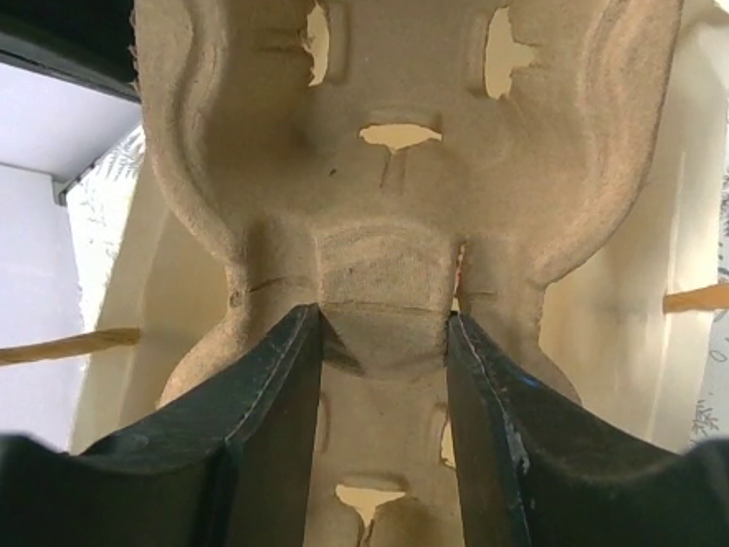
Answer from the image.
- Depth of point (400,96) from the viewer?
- 158 mm
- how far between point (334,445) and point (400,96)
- 91 mm
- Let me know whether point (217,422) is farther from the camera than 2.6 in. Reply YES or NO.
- YES
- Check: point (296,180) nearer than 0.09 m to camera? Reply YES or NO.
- NO
